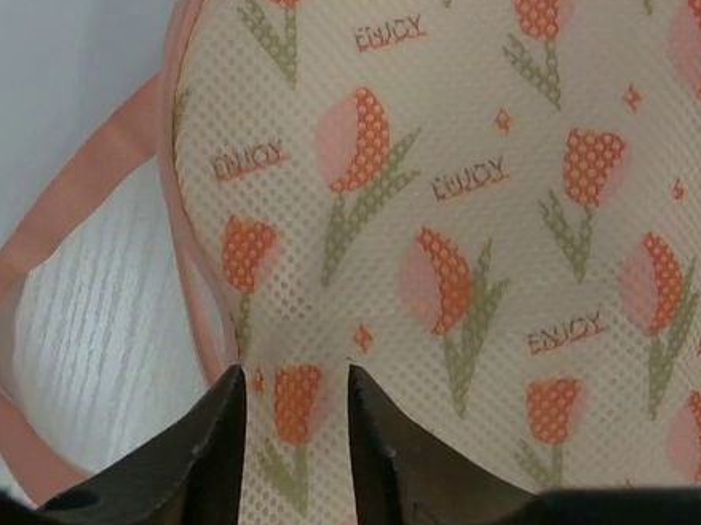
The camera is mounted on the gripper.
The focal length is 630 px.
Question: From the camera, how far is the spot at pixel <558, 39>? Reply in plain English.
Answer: In camera coordinates, the spot at pixel <558, 39> has a depth of 18.8cm.

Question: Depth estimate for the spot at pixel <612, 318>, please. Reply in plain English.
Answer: The depth of the spot at pixel <612, 318> is 18.4cm.

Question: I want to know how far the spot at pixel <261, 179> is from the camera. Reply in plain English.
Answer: From where the picture was taken, the spot at pixel <261, 179> is about 17.3cm away.

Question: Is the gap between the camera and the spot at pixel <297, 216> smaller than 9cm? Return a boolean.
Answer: false

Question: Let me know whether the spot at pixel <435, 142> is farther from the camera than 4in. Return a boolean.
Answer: true

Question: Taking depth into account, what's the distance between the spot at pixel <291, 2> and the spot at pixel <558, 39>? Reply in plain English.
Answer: The real-world distance between the spot at pixel <291, 2> and the spot at pixel <558, 39> is approximately 7.8cm.

